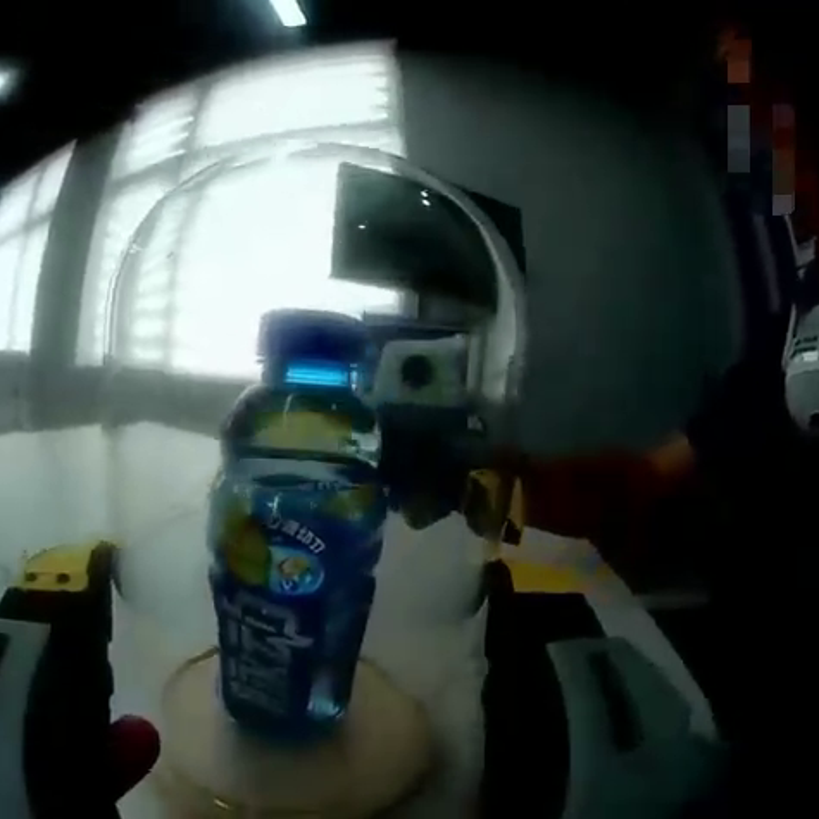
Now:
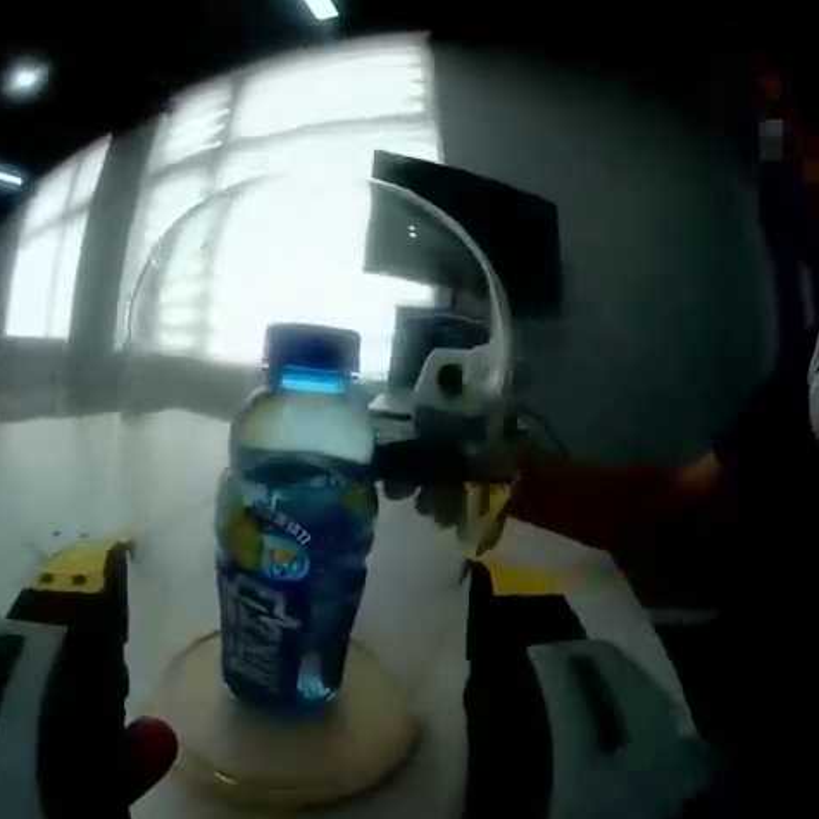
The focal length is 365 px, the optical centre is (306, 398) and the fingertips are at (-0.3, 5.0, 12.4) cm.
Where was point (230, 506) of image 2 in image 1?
[226, 515]
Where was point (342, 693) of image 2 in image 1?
[350, 713]
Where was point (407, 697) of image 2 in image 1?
[417, 712]
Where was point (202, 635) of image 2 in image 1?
[192, 656]
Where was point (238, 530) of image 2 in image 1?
[239, 541]
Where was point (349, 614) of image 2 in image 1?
[359, 627]
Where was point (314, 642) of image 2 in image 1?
[326, 659]
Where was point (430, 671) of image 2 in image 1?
[438, 684]
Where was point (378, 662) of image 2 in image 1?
[387, 678]
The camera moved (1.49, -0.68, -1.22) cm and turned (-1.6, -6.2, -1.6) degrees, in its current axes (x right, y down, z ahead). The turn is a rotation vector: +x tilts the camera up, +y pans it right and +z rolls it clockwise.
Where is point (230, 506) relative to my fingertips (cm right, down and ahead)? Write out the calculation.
Same point in image 1: (226, 515)
Lens distortion: small
Without the rotation = (226, 515) rotated by (1.6, 6.2, 1.6) degrees = (264, 500)
Shift in x = 264 - 230 = 34 px
Pixels from centre = 264 - 306 = -42 px
Depth = (focal length × move right - pixels from centre × move ahead) / shift = (365 × 1.49 - (-42) × (-1.22)) / 34 = (543.85 - 51.24) / 34 = 492.61 / 34 = 14.5 cm
Right of the camera ≈ -3.2 cm
Down from the camera ≈ 4.5 cm
From the fingertips = (right, down, depth) - fingertips = (-3.2, 4.5, 14.5) - (-0.3, 5.0, 12.4) = (-2.9, -0.5, 2.1) cm
Between the fingers? no
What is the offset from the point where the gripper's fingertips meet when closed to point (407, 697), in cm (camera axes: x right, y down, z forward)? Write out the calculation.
Same point in image 1: (417, 712)
Lens distortion: significant, but it mostly cancels in the depth
Without the rotation = (417, 712) rotated by (1.6, 6.2, 1.6) degrees = (450, 710)
Shift in x = 450 - 407 = 43 px
Pixels from centre = 450 - 306 = 144 px
Depth = (focal length × move right - pixels from centre × move ahead) / shift = (365 × 1.49 - 144 × (-1.22)) / 43 = (543.85 - (-175.68)) / 43 = 719.53 / 43 = 16.7 cm
Right of the camera ≈ 6.4 cm
Down from the camera ≈ 19.0 cm
From the fingertips = (right, down, depth) - fingertips = (6.4, 19.0, 16.7) - (-0.3, 5.0, 12.4) = (6.7, 14.0, 4.3) cm
Between the fingers? no
